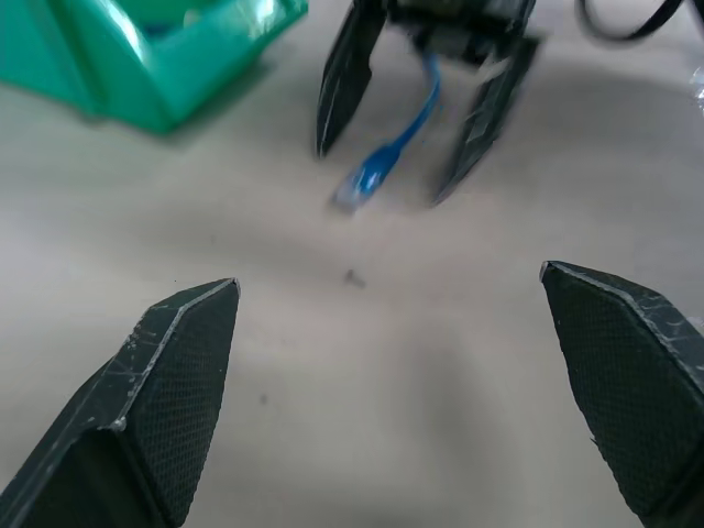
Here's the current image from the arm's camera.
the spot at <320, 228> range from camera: 17 cm
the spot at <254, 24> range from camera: 22 cm
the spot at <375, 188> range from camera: 18 cm
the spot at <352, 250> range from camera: 16 cm
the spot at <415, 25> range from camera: 19 cm
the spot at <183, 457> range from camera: 7 cm
